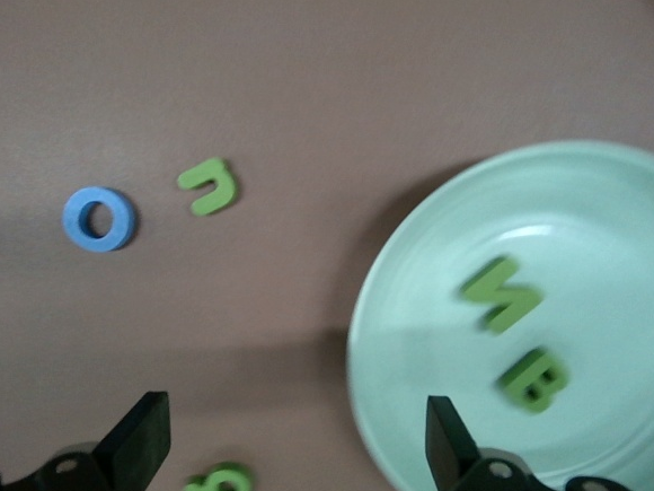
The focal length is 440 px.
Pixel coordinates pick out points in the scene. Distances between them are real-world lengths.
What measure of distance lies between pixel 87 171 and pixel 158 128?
0.139ft

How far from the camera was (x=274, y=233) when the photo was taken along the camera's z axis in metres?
0.23

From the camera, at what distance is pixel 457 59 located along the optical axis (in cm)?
21.5

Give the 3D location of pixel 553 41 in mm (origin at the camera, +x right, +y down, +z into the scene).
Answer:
(111, -101, 215)

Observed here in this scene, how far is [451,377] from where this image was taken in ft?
0.76

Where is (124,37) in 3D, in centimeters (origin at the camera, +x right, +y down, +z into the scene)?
(-9.9, -10.1, 21.2)

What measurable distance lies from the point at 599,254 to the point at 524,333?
0.06 m

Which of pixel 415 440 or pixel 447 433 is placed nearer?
pixel 447 433

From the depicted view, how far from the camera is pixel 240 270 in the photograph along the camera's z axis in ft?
0.74

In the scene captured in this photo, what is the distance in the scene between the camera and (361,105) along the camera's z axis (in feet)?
0.71

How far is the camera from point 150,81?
214 mm

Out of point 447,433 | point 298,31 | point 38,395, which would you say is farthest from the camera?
point 38,395

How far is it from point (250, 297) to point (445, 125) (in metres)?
0.13

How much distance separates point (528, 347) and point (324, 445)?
12.2 centimetres

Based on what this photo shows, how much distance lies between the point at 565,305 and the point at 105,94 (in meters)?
0.26

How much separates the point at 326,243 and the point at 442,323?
73 mm

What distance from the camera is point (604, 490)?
0.09 m

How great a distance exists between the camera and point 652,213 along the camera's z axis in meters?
0.21

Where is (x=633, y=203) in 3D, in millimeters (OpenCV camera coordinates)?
(148, -20, 210)

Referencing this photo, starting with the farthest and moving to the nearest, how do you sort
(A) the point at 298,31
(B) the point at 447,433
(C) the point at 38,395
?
(C) the point at 38,395 > (A) the point at 298,31 > (B) the point at 447,433

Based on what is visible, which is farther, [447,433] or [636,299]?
[636,299]

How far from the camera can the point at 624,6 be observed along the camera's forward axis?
21.4 centimetres

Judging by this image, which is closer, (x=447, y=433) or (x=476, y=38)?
(x=447, y=433)
